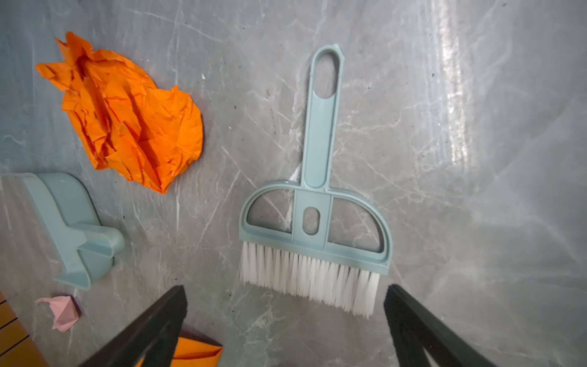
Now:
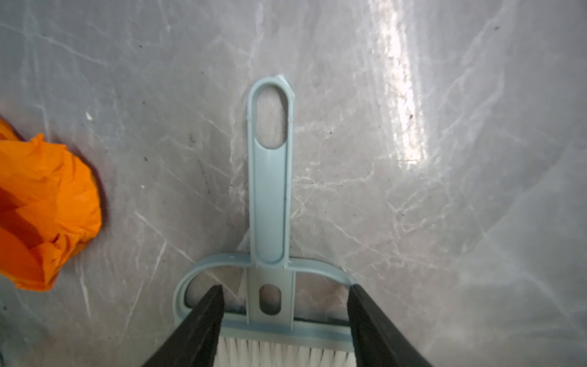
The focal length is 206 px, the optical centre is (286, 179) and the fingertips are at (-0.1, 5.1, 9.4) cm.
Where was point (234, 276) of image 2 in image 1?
[285, 202]
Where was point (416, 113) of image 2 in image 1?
[436, 73]
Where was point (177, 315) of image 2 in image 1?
[242, 230]
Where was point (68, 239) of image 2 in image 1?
[182, 157]
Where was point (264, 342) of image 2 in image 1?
[303, 255]
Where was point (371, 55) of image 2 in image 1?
[403, 29]
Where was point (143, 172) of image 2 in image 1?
[231, 117]
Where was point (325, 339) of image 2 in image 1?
[352, 259]
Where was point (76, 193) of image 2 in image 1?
[191, 127]
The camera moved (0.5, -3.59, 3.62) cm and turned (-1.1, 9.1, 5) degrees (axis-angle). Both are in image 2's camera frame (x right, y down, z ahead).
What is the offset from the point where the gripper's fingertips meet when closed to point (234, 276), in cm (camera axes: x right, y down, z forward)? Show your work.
In image 1: (285, 202)
Lens distortion: small
Corrected for the turn = (285, 202) rotated by (1.1, -9.1, -5) degrees = (254, 200)
Disparity in y = 200 - 276 = -76 px
Pixels from centre = 200 - 179 = 21 px
Depth = (focal length * move down - pixels from centre * move ahead) / disparity = (206 * (-3.59) - 21 * 3.62) / (-76) = (-739.54 - 76.02) / (-76) = -815.56 / (-76) = 10.7 cm
Right of the camera: about -2.7 cm
Down from the camera: about 4.7 cm
From the fingertips = (right, down, depth) - fingertips = (-2.7, 4.7, 10.7) - (-0.1, 5.1, 9.4) = (-2.6, -0.4, 1.3) cm
Between the fingers? maybe
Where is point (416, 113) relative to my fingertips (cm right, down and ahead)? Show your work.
In image 1: (436, 73)
Lens distortion: small, but non-square pixels can throw off triangulation
Depth: about 8.0 cm
Right of the camera: about 5.1 cm
Down from the camera: about -2.4 cm
From the fingertips = (right, down, depth) - fingertips = (5.1, -2.4, 8.0) - (-0.1, 5.1, 9.4) = (5.2, -7.5, -1.4) cm
Between the fingers? no
